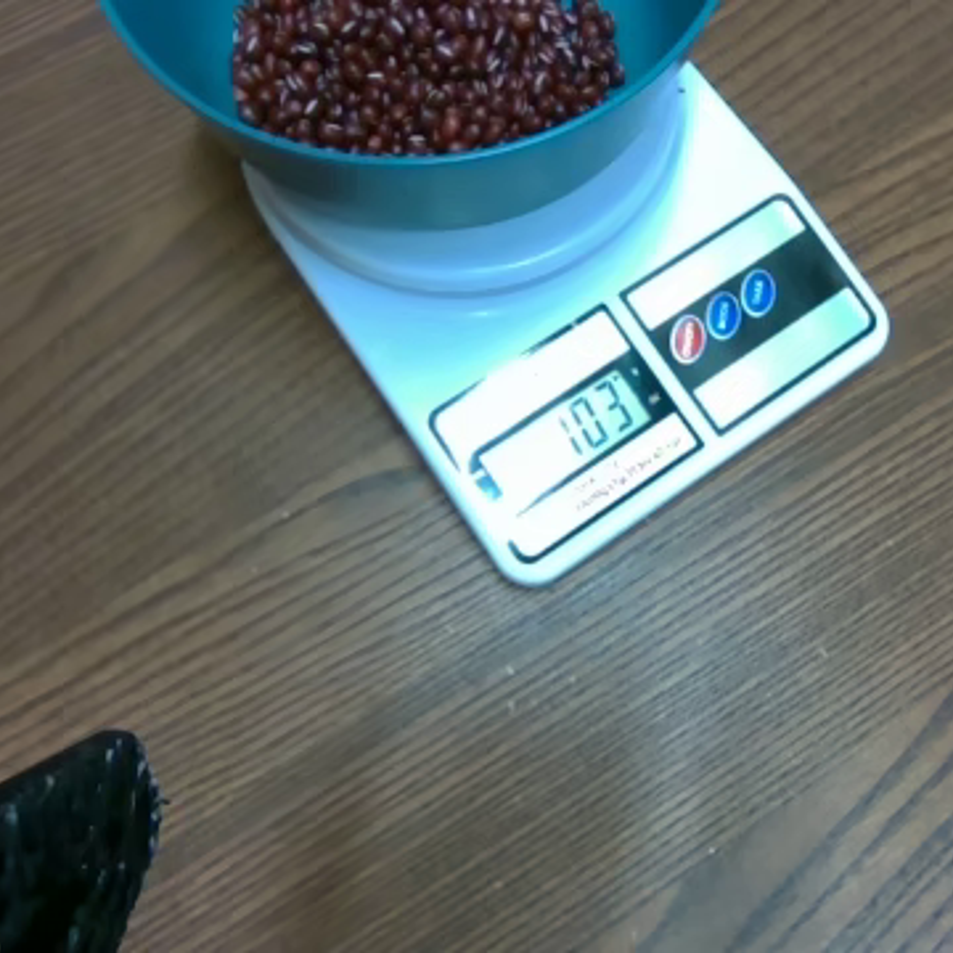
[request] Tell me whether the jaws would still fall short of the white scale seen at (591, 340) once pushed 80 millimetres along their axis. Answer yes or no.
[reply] Yes
